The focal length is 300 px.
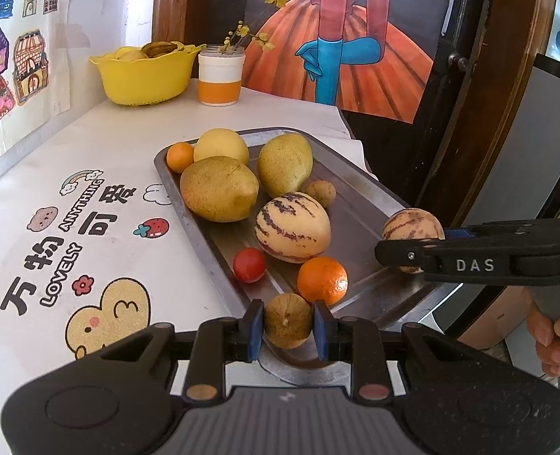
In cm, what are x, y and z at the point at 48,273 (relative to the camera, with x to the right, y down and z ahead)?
(-18.3, 3.4, 17.6)

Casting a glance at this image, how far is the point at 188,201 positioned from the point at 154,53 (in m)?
0.419

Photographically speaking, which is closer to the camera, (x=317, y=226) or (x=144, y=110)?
(x=317, y=226)

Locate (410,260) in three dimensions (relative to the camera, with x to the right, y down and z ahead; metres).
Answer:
(0.079, 0.019, 0.164)

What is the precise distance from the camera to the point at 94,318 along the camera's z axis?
0.524 feet

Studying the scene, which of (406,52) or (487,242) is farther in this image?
(406,52)

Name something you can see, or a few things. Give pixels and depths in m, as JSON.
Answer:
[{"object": "white-and-orange cup", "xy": [220, 80], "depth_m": 0.450}, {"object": "yellow bowl", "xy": [147, 76], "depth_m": 0.394}, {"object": "small tan round fruit", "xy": [288, 319], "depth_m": 0.132}, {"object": "cherry tomato", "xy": [249, 265], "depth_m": 0.193}, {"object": "metal tray", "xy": [365, 202], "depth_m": 0.290}, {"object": "striped melon", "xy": [292, 227], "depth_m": 0.194}]

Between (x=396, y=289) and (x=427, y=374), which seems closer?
(x=427, y=374)

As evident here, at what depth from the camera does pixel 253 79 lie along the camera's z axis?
2.568 ft

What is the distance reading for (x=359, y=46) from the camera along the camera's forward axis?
2.357 feet

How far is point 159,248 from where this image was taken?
217 mm

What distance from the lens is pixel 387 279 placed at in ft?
0.713

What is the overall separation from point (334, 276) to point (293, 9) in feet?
2.563

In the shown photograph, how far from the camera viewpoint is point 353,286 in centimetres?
21.0

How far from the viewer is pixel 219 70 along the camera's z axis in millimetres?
436

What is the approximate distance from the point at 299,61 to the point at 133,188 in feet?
2.228

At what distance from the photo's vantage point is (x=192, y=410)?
0.170 ft

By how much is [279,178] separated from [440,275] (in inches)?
6.46
